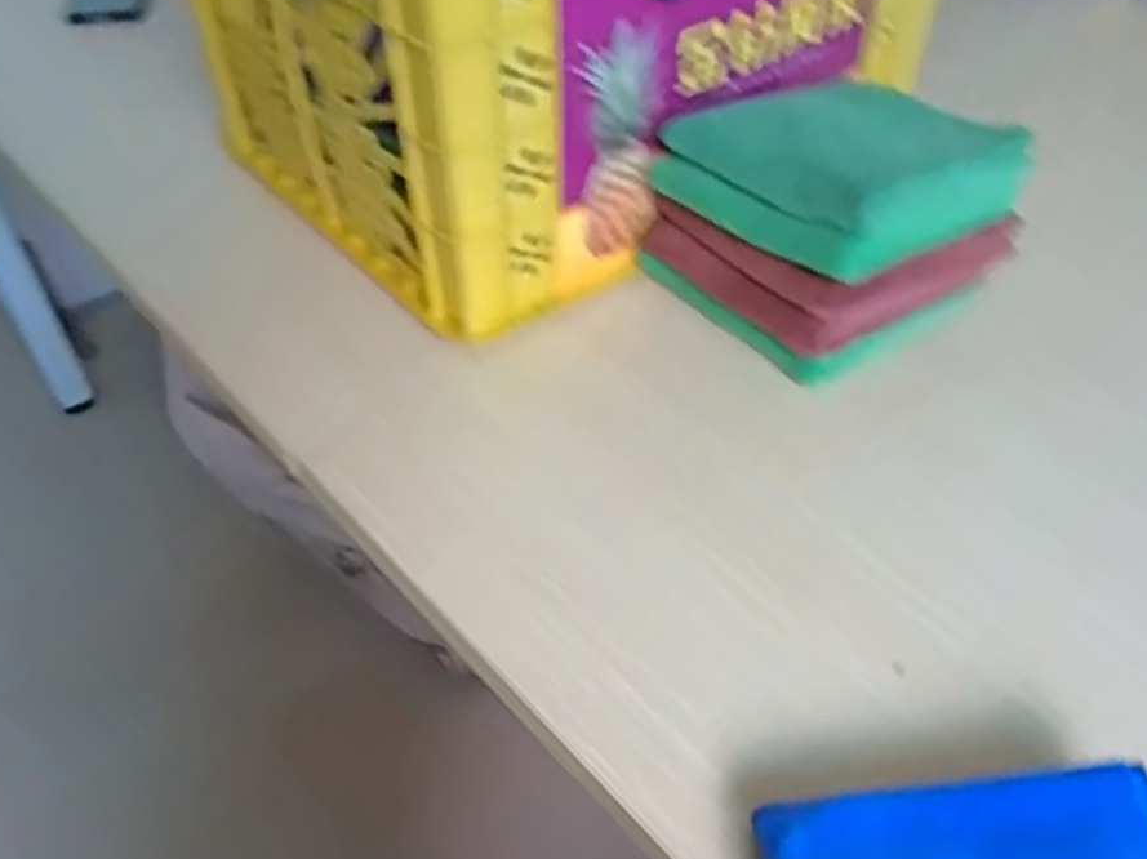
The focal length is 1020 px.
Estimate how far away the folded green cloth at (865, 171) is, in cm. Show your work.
Endpoints: (664, 124), (997, 223)
Actual size ~ 21.4 cm
Apparent size = sqrt((997 - 664)**2 + (223 - 124)**2) = 347 px
Depth = focal length * actual size / apparent size = 1020 * 21.4 / 347 = 62.9 cm
